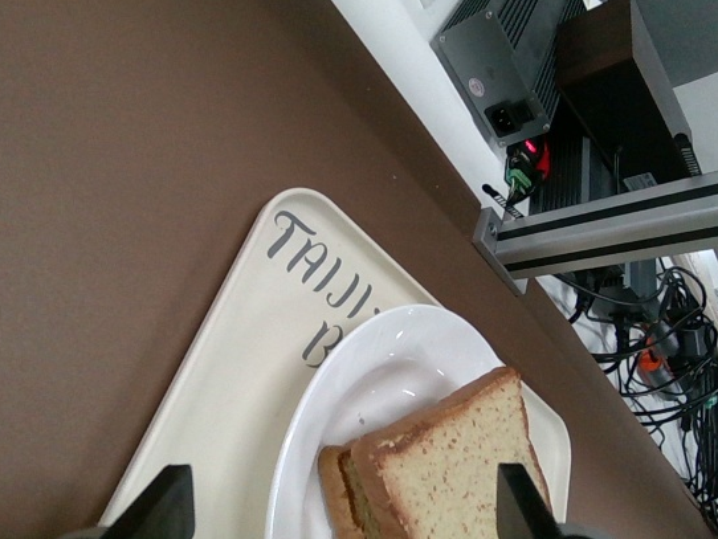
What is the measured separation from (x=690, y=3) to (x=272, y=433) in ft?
5.961

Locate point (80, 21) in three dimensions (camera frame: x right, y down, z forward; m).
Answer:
(-0.118, -0.105, 0.223)

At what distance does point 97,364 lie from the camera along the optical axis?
20.5 cm

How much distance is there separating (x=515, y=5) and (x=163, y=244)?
378mm

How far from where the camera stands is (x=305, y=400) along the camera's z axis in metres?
0.235

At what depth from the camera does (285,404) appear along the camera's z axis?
0.863 feet

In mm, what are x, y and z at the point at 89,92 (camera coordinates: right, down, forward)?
(-113, -75, 221)

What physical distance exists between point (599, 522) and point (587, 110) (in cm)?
42.2

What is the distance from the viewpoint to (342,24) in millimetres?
349

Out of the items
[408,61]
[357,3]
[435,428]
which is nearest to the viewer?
[435,428]

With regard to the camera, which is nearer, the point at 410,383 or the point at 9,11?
the point at 9,11

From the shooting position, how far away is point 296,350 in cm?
27.3

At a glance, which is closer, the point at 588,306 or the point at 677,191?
the point at 677,191

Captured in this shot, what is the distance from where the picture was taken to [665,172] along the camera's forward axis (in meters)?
0.540

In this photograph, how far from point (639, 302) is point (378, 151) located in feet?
1.271

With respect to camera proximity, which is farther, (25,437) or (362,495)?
(362,495)

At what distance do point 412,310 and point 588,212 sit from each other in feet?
0.614

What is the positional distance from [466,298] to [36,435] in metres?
0.299

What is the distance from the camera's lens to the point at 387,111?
370mm

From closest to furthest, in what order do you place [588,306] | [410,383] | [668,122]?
[410,383] < [668,122] < [588,306]

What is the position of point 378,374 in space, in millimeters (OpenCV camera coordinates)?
(12, 63, 306)

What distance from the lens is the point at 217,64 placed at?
10.66 inches

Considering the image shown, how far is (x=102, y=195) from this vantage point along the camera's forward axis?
0.715 feet
